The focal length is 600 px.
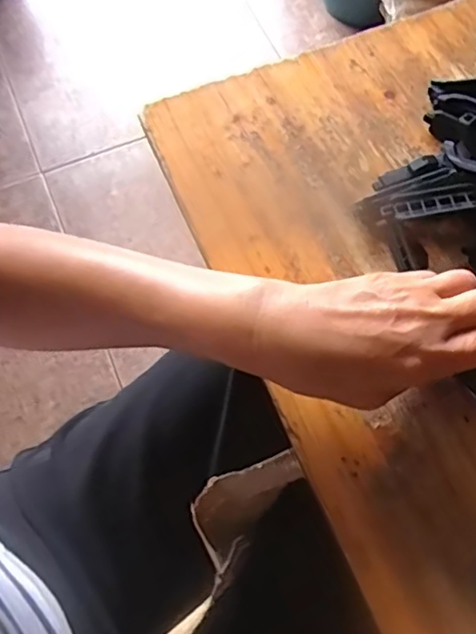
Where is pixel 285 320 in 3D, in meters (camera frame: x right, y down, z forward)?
(0.024, 0.001, 0.290)

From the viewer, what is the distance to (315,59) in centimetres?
44.0

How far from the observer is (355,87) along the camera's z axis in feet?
1.413

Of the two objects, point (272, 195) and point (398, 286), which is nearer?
point (398, 286)

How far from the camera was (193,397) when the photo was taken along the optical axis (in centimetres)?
47.0

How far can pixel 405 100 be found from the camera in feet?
1.379

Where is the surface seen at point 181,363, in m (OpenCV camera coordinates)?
(-0.041, 0.035, 0.475)

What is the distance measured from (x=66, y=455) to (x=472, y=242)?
338 mm

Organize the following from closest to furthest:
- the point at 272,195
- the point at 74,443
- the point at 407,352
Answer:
the point at 407,352
the point at 272,195
the point at 74,443

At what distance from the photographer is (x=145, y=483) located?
48.2cm

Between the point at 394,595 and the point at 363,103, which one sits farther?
the point at 363,103

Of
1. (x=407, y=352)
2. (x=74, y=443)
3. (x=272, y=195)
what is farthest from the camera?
(x=74, y=443)

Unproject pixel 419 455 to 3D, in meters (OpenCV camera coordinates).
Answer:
(0.100, 0.075, 0.325)

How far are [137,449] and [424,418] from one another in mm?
234

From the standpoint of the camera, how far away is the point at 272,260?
0.379 metres

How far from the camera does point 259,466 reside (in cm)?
42.7

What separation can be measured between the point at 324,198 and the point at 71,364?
2.898 ft

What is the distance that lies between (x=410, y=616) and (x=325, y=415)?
4.18 inches

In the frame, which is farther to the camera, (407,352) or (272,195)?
(272,195)

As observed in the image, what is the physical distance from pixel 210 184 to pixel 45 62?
138.6 cm

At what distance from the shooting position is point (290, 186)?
395 millimetres

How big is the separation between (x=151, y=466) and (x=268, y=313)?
23.4 cm

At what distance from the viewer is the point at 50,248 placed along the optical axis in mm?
355
